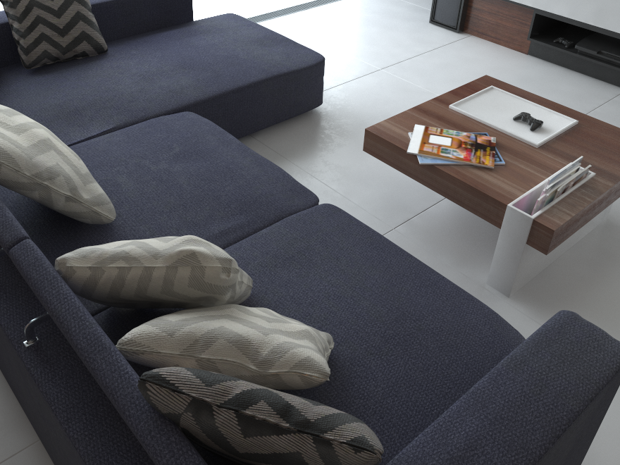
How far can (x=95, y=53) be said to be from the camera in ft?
9.29

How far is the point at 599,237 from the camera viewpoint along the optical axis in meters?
2.47

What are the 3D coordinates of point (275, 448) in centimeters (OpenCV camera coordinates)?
(-5, 33, 100)

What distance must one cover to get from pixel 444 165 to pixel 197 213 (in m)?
0.88

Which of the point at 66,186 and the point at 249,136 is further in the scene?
the point at 249,136

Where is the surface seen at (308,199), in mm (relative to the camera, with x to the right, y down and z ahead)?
(-4, -113, 2099)

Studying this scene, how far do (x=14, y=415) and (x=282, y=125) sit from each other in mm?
1797

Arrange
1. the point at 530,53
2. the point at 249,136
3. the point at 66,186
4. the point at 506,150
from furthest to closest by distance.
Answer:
1. the point at 530,53
2. the point at 249,136
3. the point at 506,150
4. the point at 66,186

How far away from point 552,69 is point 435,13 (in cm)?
93

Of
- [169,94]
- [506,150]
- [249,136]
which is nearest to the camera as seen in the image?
[506,150]

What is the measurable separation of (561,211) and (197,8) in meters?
2.93

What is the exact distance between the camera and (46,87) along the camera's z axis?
101 inches

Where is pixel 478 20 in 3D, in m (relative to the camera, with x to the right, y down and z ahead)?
(1.11, -1.40, 4.03)

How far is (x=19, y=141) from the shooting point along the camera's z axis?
1.64 m

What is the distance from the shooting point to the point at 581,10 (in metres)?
3.45

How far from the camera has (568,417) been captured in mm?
1231

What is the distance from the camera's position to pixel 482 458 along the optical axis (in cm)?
115

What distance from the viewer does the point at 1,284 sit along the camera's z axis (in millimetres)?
1515

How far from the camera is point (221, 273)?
1325mm

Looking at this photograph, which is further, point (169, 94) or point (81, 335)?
point (169, 94)

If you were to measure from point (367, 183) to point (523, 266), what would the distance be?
2.62 feet

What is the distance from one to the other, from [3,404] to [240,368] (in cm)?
96

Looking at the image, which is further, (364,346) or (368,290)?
(368,290)
